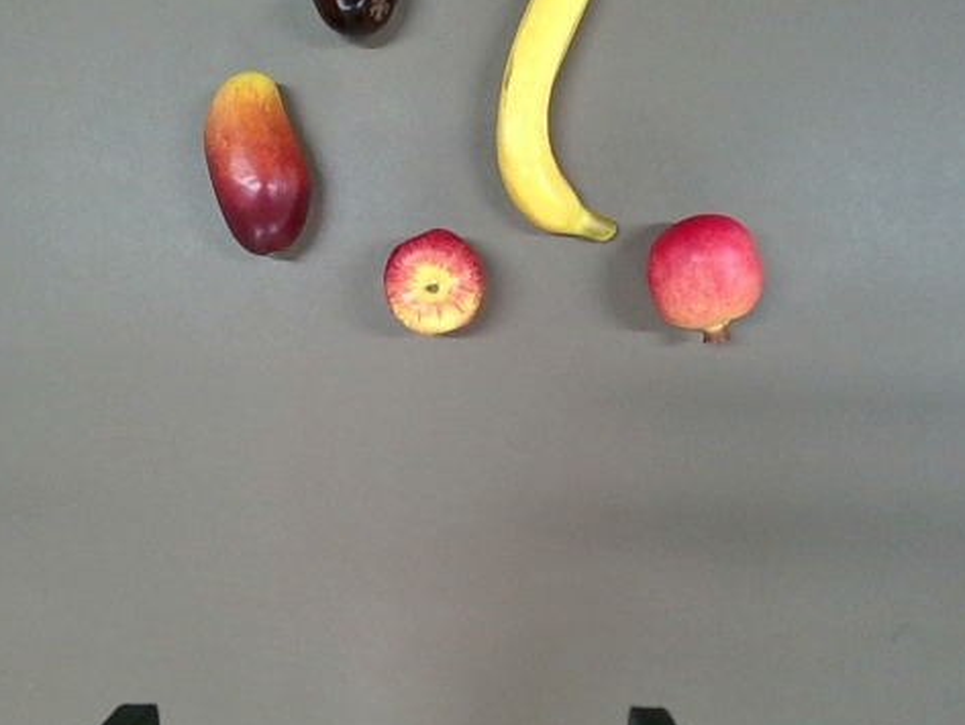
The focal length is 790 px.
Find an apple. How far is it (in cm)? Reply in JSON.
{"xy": [437, 280], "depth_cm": 53.4}
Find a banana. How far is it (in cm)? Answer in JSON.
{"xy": [541, 105], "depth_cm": 53.3}
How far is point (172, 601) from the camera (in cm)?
66.5
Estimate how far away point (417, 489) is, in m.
0.631
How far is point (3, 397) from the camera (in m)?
0.634
